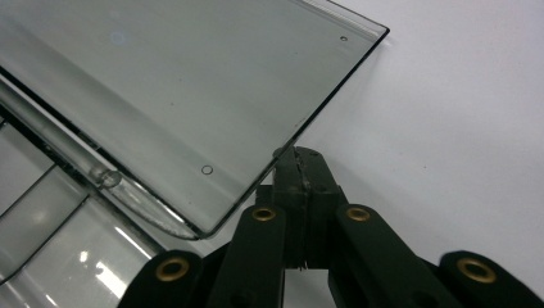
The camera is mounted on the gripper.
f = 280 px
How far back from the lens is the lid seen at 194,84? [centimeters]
13.3 cm

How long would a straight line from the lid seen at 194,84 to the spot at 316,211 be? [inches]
3.5 in

